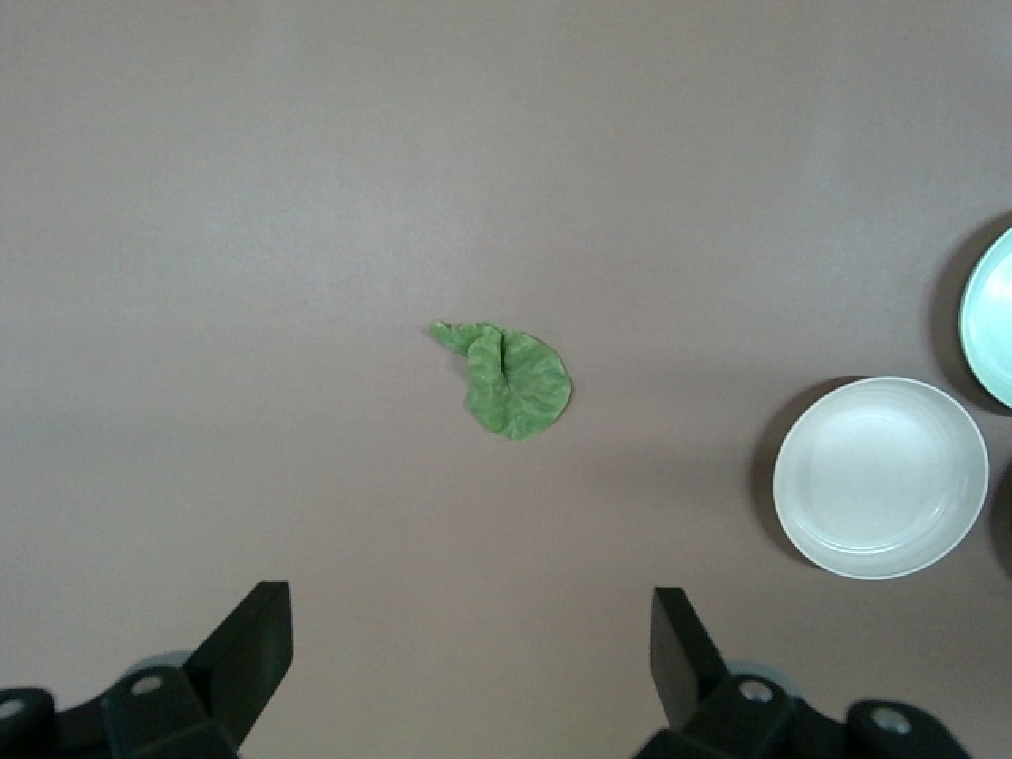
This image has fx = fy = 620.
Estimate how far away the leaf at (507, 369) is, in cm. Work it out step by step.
Actual size ≈ 11.8 cm
Edge pixels: (484, 323), (539, 432)
Apparent size = √((539 − 484)² + (432 − 323)²) = 122 px
Depth = focal length × actual size ÷ apparent size = 620 × 11.8 ÷ 122 = 60.0 cm
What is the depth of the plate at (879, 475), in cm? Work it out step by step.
Actual size ≈ 19.5 cm
Edge pixels: (880, 378), (880, 577)
Apparent size = 577 − 378 = 199 px
Depth = focal length × actual size ÷ apparent size = 620 × 19.5 ÷ 199 = 60.8 cm
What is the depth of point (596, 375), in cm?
59.9
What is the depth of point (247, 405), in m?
0.622
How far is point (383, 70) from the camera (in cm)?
57.0
